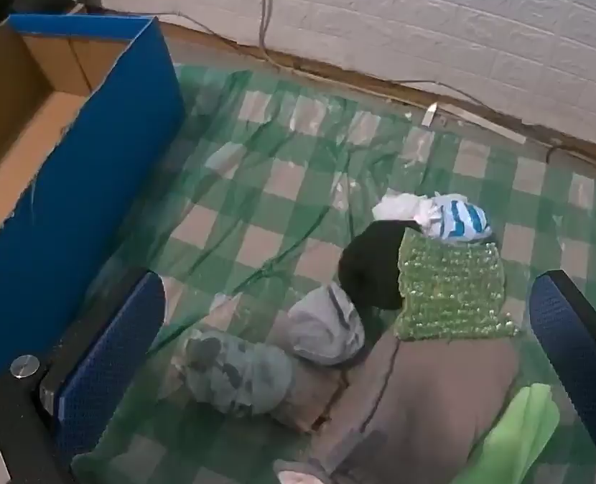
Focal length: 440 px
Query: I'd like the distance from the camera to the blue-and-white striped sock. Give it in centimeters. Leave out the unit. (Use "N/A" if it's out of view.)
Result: 32.2
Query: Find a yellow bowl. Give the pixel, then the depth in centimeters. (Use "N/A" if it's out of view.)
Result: N/A
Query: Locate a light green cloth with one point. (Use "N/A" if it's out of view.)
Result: (498,469)
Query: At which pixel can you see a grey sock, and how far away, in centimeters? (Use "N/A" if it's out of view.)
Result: (326,325), 28.9 cm
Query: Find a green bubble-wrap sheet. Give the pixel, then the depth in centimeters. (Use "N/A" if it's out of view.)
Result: (448,289), 30.4 cm
